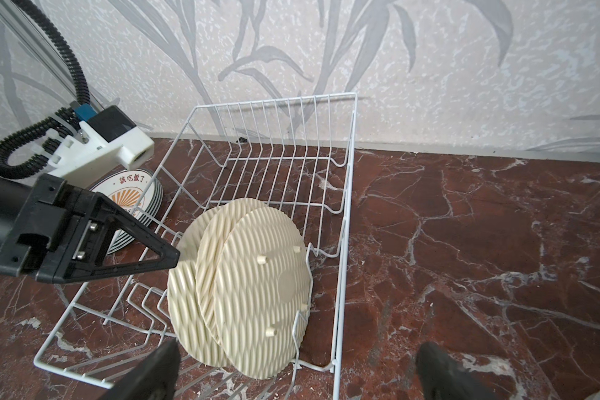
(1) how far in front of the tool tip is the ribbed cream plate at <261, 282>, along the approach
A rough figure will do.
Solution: 133 millimeters.
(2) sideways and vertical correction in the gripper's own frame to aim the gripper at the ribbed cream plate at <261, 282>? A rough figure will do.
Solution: 37 millimeters left and 83 millimeters down.
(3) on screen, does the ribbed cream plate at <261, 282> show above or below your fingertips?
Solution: Above.
